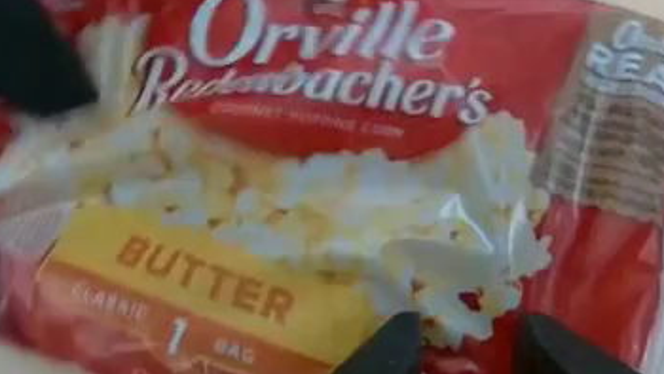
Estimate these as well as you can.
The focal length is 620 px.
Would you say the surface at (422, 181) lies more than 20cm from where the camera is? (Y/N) N
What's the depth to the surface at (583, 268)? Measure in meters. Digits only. 0.105
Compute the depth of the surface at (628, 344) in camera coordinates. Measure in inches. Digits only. 3.9
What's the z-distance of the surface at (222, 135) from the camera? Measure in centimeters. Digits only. 12.5
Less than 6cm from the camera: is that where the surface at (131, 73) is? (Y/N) N
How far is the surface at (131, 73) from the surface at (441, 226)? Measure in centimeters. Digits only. 7.2
